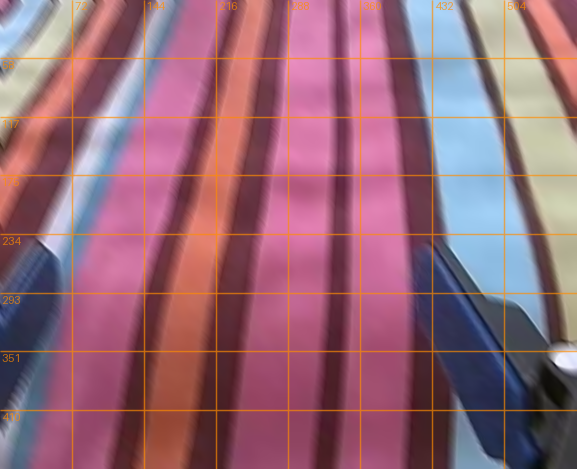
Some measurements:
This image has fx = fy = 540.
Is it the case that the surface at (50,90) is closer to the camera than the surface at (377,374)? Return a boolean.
false
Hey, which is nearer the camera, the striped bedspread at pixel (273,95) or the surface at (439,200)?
the surface at (439,200)
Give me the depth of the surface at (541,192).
19.8 cm
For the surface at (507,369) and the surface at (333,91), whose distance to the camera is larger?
the surface at (333,91)
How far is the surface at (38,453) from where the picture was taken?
15.6 cm
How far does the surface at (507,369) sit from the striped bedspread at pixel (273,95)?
19.2 cm
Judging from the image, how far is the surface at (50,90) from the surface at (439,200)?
20.4 cm
